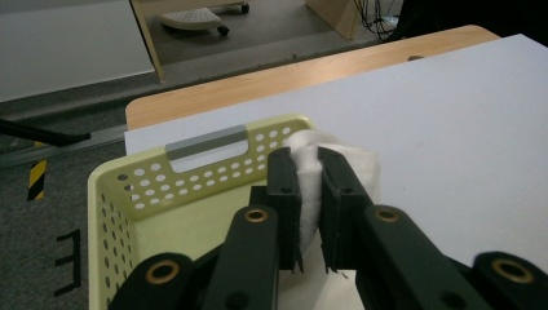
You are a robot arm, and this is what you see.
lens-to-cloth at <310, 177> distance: 4.0 in
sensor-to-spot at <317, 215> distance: 3.9 in
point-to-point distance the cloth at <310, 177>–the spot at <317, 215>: 0.5 in
